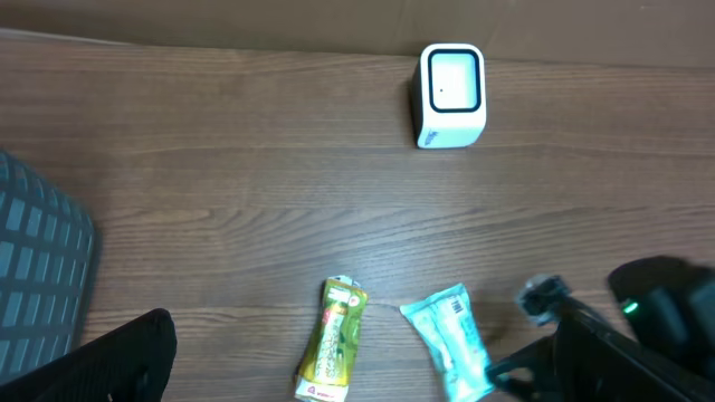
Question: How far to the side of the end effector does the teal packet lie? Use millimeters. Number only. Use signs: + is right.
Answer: +96

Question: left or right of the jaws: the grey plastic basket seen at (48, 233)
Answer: left

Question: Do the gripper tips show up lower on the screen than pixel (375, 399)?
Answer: no

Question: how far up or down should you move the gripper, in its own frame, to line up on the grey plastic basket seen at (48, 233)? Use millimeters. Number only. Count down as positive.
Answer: +98

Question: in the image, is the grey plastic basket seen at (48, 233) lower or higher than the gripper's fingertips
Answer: higher

